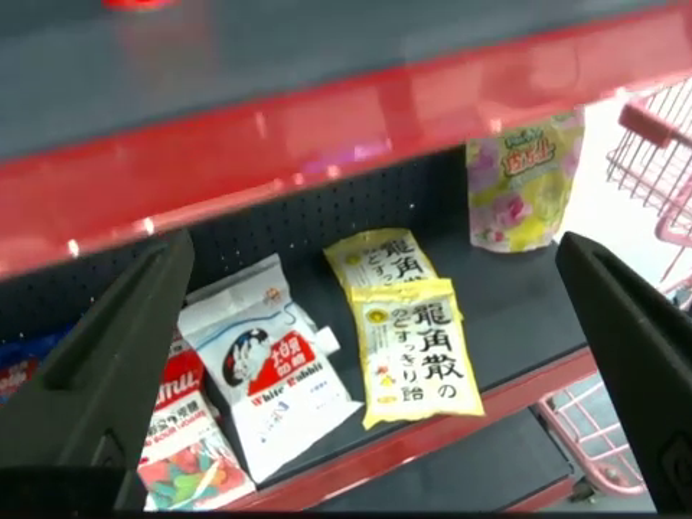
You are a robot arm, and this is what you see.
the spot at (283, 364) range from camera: 53.6 cm
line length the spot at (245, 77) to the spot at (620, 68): 19.7 cm
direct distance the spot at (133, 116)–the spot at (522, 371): 51.2 cm
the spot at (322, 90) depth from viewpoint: 20.8 cm
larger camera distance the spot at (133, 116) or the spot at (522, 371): the spot at (522, 371)
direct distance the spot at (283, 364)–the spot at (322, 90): 38.5 cm
